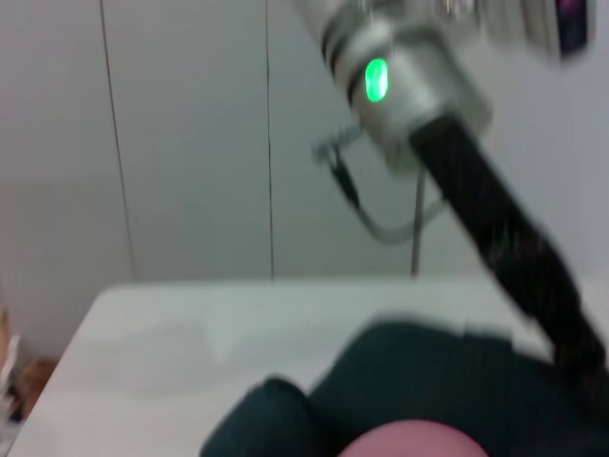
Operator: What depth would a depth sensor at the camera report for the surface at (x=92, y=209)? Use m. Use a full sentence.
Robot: The distance between the lens and the surface at (x=92, y=209) is 1.54 meters.
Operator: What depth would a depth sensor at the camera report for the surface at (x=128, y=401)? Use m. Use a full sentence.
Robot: The distance between the lens and the surface at (x=128, y=401) is 0.47 meters.
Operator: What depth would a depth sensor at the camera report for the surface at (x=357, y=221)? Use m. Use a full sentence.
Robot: The distance between the lens and the surface at (x=357, y=221) is 1.60 meters.
